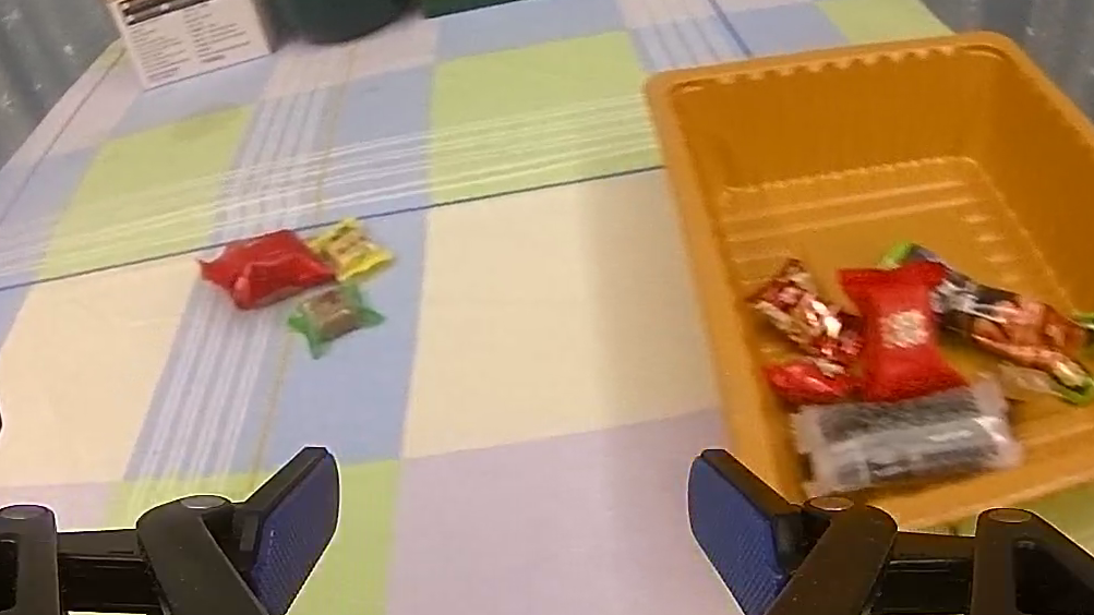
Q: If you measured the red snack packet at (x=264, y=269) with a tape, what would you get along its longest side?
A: Approx. 0.055 m.
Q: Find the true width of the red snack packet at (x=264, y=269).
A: Approx. 0.037 m.
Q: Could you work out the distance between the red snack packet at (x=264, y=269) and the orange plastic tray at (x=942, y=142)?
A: Approx. 0.383 m.
